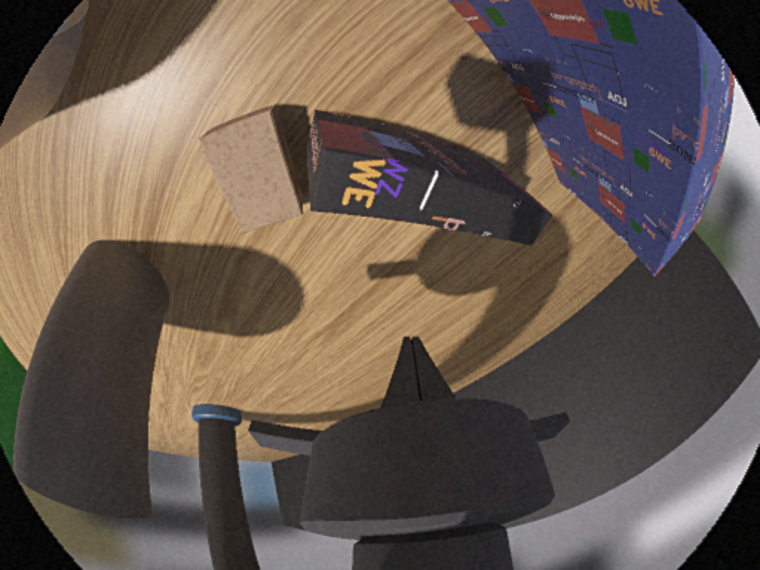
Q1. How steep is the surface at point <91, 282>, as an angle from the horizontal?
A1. 89 degrees

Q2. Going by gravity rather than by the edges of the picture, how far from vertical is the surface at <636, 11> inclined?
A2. 0 degrees

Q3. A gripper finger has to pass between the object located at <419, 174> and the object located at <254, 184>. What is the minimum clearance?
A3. 0.009 m

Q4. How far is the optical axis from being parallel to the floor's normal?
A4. 51 degrees

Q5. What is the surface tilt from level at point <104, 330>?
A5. 89 degrees

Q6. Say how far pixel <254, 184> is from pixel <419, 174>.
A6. 0.070 m

